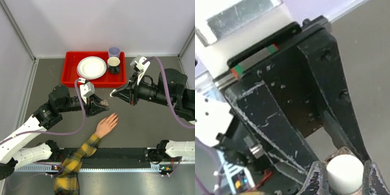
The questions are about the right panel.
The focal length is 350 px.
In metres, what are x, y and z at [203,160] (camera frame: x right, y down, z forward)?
(-0.182, 0.132, 0.755)

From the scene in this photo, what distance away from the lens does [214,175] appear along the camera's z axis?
72.0 centimetres

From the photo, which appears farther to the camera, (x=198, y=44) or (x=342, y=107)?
(x=342, y=107)

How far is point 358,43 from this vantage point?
2.481 feet

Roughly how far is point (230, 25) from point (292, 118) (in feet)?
0.346

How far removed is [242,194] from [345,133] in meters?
0.445

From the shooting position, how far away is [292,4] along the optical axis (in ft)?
2.751

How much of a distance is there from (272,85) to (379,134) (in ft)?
1.447

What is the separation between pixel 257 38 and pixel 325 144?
468 millimetres

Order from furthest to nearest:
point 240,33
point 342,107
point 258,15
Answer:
point 342,107 → point 240,33 → point 258,15

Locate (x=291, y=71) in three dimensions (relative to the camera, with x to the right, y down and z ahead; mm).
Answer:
(0, -16, 223)

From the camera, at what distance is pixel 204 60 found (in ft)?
0.666

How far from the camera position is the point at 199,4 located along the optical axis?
0.158 meters

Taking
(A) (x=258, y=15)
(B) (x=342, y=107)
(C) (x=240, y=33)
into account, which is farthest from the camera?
(B) (x=342, y=107)

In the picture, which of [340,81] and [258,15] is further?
[340,81]

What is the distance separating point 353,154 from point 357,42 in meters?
0.563

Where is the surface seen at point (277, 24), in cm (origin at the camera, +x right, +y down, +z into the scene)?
(-0.8, -4.3, 21.4)

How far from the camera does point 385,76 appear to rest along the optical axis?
682 mm

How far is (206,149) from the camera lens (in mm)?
766

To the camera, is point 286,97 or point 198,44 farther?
point 286,97

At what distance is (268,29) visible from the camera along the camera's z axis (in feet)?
0.699

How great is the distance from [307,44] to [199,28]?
0.227 ft

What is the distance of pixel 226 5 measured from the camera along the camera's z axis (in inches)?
6.33
